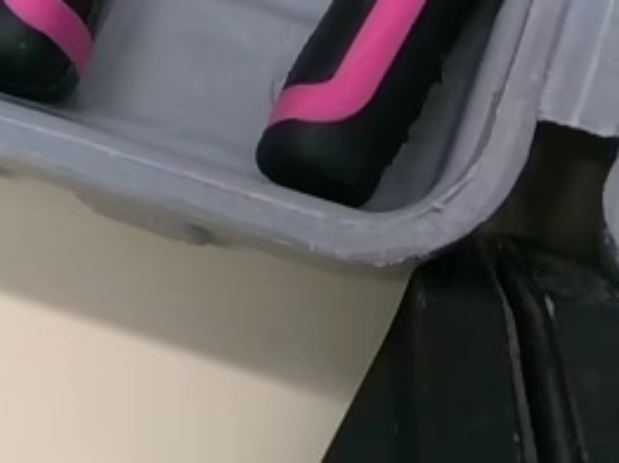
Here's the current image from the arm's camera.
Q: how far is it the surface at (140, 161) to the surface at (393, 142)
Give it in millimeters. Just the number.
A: 24
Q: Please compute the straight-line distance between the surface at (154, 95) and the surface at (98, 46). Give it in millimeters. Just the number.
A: 8
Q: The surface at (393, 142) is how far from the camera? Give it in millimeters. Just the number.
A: 90
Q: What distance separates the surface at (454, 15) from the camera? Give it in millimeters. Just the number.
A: 92
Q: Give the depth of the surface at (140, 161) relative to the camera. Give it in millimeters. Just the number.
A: 84
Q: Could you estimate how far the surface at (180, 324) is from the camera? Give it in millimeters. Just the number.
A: 101
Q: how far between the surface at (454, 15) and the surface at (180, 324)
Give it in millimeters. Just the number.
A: 43
